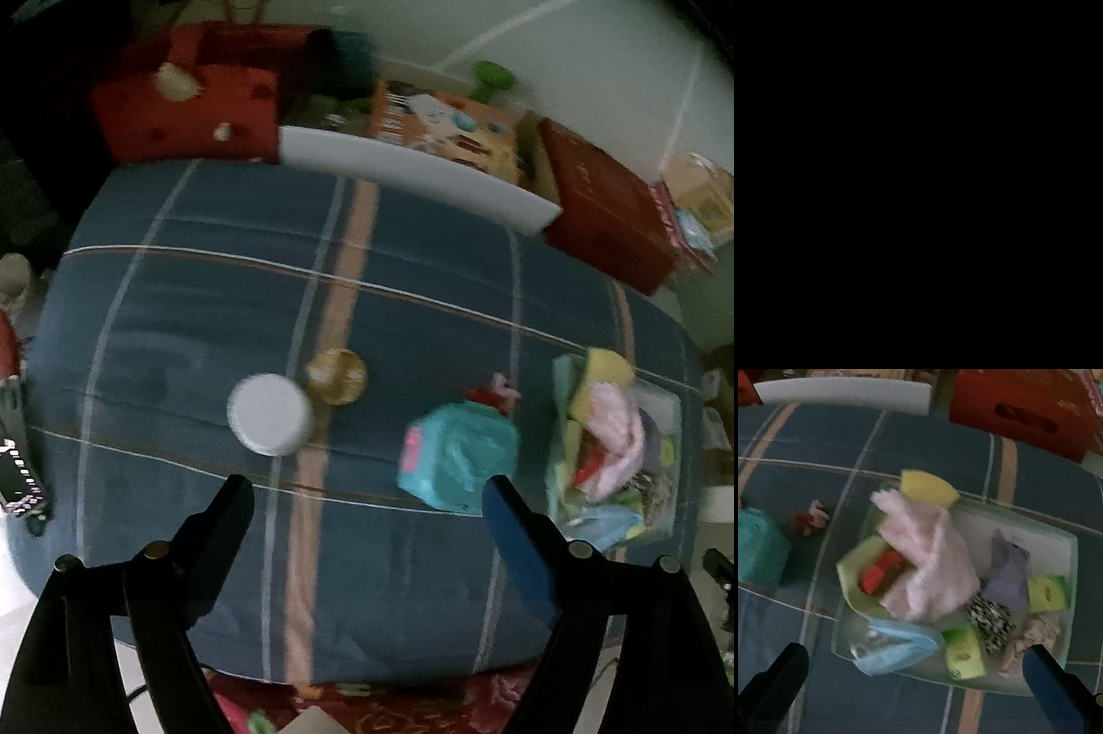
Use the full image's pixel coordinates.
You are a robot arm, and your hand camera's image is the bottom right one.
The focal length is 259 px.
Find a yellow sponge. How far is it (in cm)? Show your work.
Location: (927, 488)
Endpoints: (900, 481), (960, 496)
Apparent size = √((960 − 900)² + (496 − 481)²) = 62 px
Physical size ≈ 7.4 cm
Distance from the camera = focal length × physical size / apparent size = 259 × 7.4 / 62 = 30.9 cm
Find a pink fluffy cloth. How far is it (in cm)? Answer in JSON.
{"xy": [929, 555], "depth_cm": 26.6}
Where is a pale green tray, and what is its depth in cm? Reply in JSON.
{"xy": [1073, 563], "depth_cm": 31.8}
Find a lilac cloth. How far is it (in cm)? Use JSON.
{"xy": [1008, 570], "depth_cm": 29.7}
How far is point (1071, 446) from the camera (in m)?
0.453
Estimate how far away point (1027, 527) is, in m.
0.343
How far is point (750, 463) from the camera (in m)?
0.370
